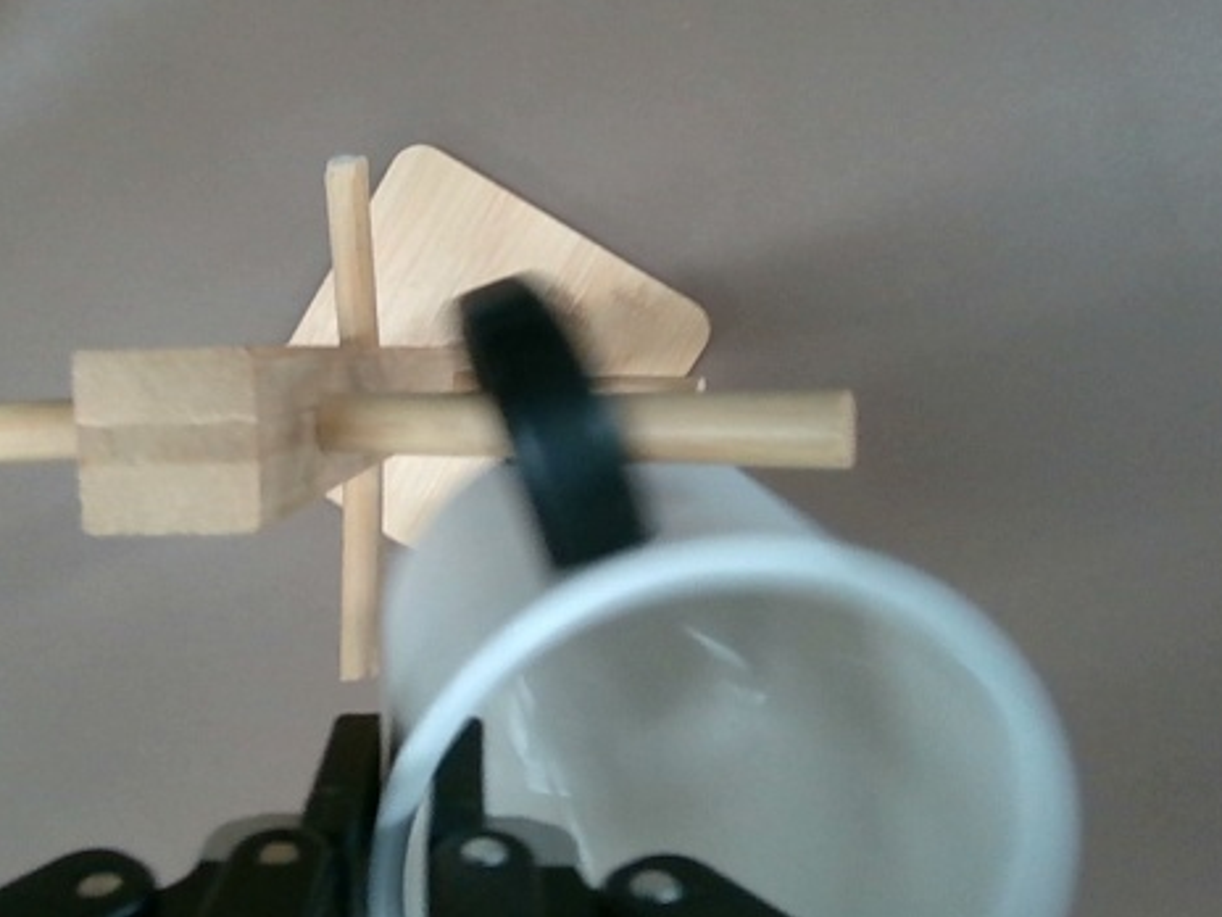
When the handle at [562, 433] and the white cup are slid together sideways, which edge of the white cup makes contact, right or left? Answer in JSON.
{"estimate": "left"}
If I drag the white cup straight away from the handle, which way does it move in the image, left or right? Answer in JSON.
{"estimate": "right"}
